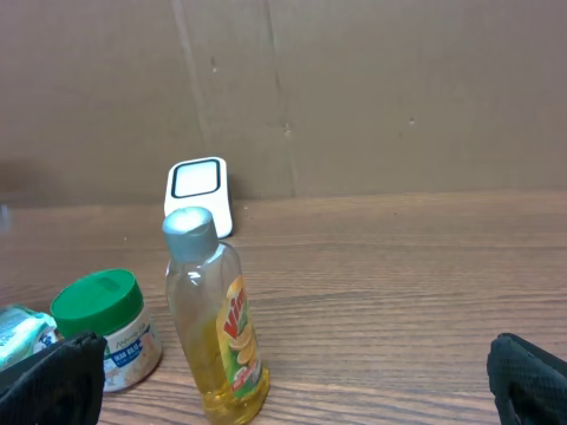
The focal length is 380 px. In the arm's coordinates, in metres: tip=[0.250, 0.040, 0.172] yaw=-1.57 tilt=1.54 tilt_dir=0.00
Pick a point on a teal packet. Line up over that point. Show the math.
Teal packet: at (17, 332)
Where the gripper would land: below the picture
Gap right in the picture ~ -0.264 m
Gap up in the picture ~ 0.171 m
Picture right, in the arm's axes = (cos(yaw), sin(yaw)) = (cos(-1.57), sin(-1.57)) = (0.001, -1.000)
Picture up, in the arm's axes = (-sin(yaw), cos(yaw)) = (1.000, 0.001)
Move = gap right * picture right + gap up * picture up = -0.264 * (0.001, -1.000) + 0.171 * (1.000, 0.001) = (0.171, 0.264) m
Target = tip + move = (0.250, 0.040) + (0.171, 0.264) = (0.421, 0.304) m
Length of the move = sqrt(0.171**2 + 0.264**2) = 0.315 m
Lined up already (within 0.02 m)? 0.315 >= 0.02, so no
